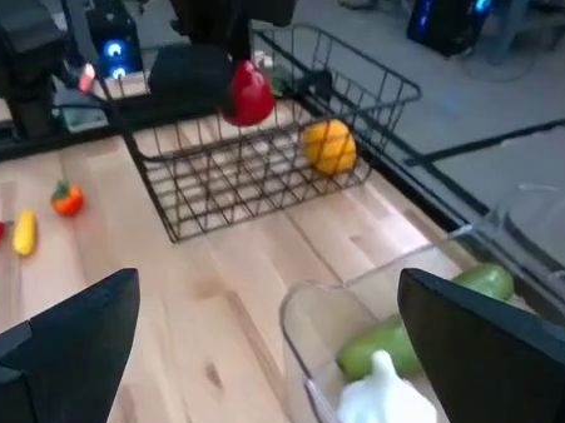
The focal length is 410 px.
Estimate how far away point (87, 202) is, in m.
0.452
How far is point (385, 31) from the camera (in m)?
3.247
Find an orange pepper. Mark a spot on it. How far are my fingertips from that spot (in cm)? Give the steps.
Where the fingertips would meet: at (281, 292), depth: about 10.9 cm
Orange pepper: at (65, 198), depth: about 41.9 cm
Forward = object depth - fingertip depth = 41.9 - 10.9 = 31.0 cm
Right of the fingertips: about -19.2 cm
Down from the fingertips: about -4.4 cm
Straight-line distance = sqrt(forward^2 + right^2 + down^2) = sqrt(31.0^2 + (-19.2)^2 + (-4.4)^2) = 36.7 cm
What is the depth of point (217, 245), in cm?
40.5
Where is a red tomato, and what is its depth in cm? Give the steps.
Position in the image: (256, 103)
Opposite edges: (246, 125), (258, 71)
Size in pixels = sqrt((258 - 246)^2 + (125 - 71)^2) = 55 px
Real size: about 5.6 cm
Distance from the camera = focal length * real size / size in pixels = 410 * 5.6 / 55 = 41.7 cm
